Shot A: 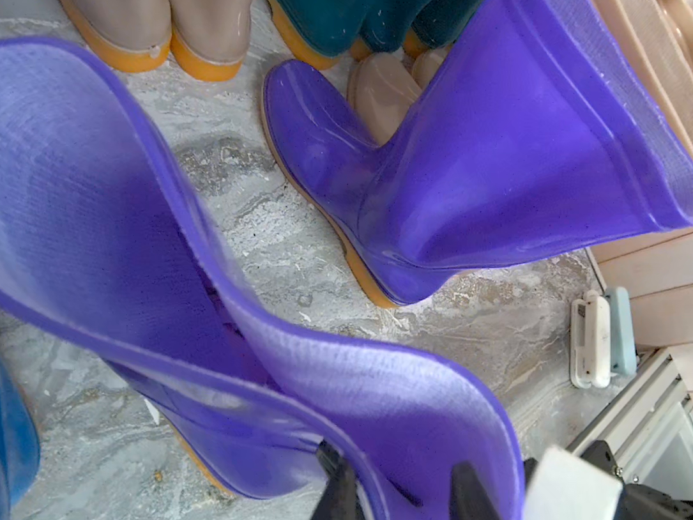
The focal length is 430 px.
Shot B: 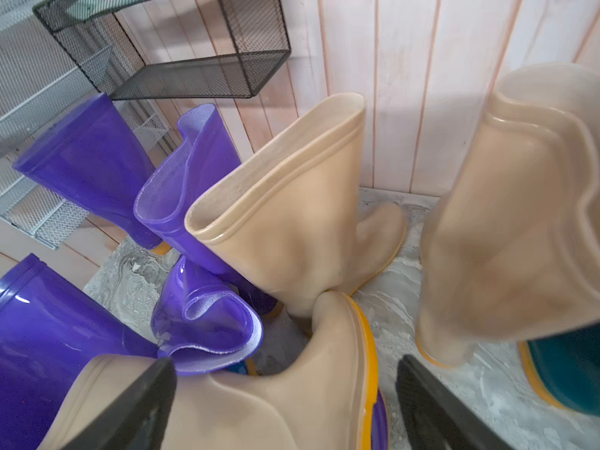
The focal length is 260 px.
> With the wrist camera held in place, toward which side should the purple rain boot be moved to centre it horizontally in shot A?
Left.
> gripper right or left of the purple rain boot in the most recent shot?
Right.
